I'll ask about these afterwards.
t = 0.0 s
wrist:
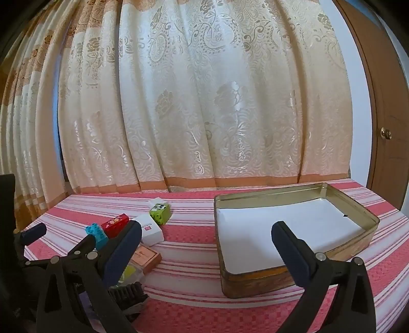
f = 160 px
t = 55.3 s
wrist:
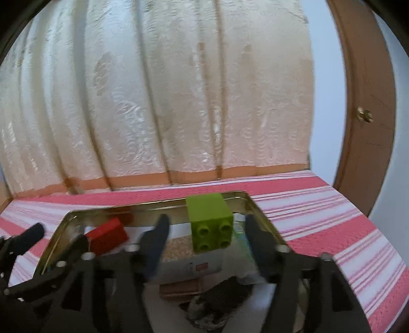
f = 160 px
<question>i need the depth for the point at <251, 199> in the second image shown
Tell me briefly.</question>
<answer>Roughly 20.0 cm.</answer>
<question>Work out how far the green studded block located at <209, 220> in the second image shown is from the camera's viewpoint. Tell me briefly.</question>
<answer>Maybe 9.5 cm.</answer>
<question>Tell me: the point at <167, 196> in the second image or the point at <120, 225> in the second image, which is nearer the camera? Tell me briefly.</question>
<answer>The point at <120, 225> in the second image is nearer the lens.</answer>
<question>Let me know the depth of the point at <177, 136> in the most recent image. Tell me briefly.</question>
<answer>Roughly 30.9 cm from the viewpoint.</answer>
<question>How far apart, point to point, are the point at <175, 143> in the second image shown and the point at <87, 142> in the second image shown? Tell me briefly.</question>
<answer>About 20.3 cm apart.</answer>
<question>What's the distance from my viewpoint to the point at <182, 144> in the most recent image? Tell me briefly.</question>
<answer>31.7 cm from the camera.</answer>
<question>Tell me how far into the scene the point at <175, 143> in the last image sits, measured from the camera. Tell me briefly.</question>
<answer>Somewhere near 31.6 cm.</answer>
